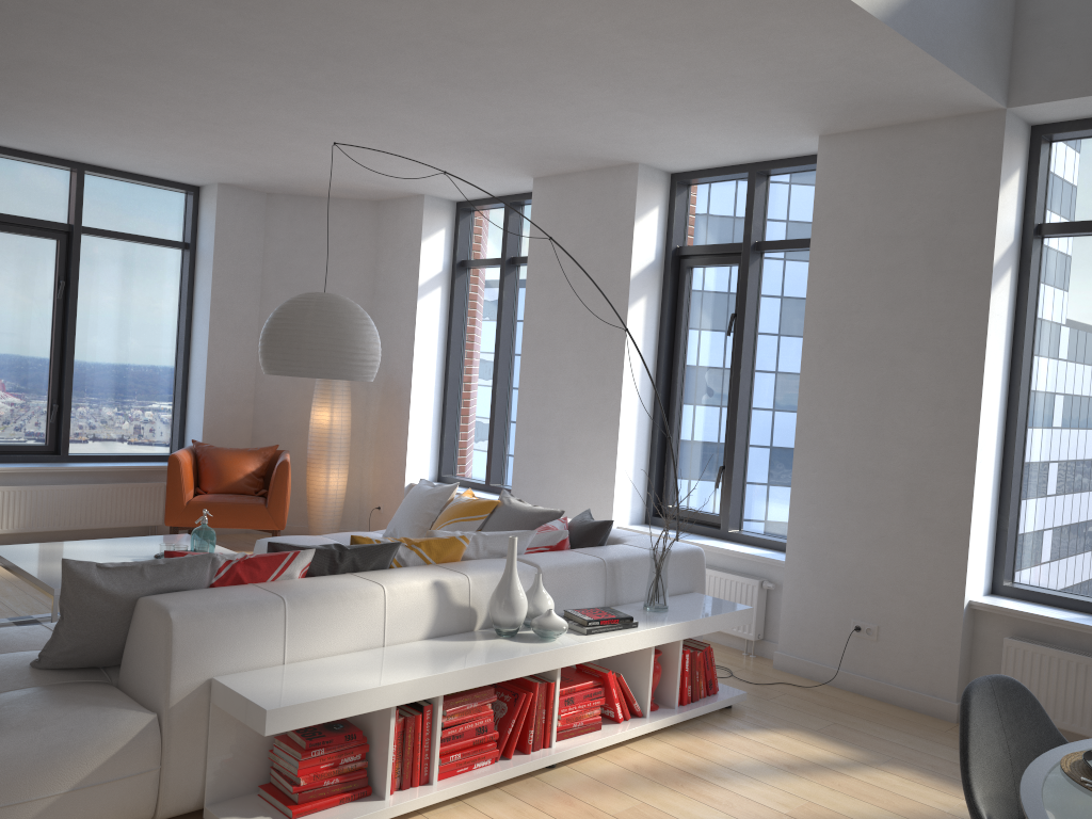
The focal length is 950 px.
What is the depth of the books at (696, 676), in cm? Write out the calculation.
Edges: (684, 643), (692, 702)
Real size ≈ 28.4 cm
Apparent size = √((692 - 684)² + (702 - 643)²) = 60 px
Depth = focal length × real size / apparent size = 950 × 28.4 / 60 = 449.7 cm
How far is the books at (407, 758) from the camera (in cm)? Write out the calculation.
Edges: (409, 705), (411, 786)
Real size ≈ 28.9 cm
Apparent size = √((411 - 409)² + (786 - 705)²) = 81 px
Depth = focal length × real size / apparent size = 950 × 28.9 / 81 = 339.0 cm
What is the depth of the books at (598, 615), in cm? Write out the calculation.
Edges: (563, 617), (632, 616)
Real size ≈ 29.6 cm
Apparent size = √((632 - 563)² + (617 - 616)²) = 69 px
Depth = focal length × real size / apparent size = 950 × 29.6 / 69 = 407.5 cm
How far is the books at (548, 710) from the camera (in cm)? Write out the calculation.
Edges: (538, 674), (549, 747)
Real size ≈ 29.6 cm
Apparent size = √((549 - 538)² + (747 - 674)²) = 74 px
Depth = focal length × real size / apparent size = 950 × 29.6 / 74 = 380.0 cm
